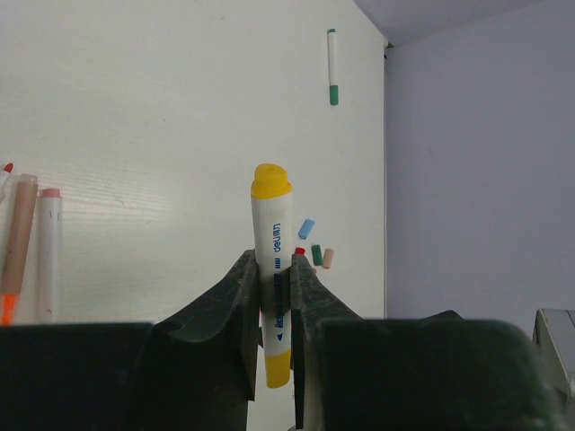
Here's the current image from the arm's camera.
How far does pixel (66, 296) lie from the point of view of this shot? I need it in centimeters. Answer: Roughly 26.1 centimeters.
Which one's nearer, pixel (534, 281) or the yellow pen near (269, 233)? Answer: The yellow pen near (269, 233).
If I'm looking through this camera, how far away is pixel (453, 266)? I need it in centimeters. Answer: Roughly 71.1 centimeters.
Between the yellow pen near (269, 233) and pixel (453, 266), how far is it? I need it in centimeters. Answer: Roughly 68.8 centimeters.
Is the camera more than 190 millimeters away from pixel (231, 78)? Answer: Yep.
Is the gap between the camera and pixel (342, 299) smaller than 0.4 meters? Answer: Nope.
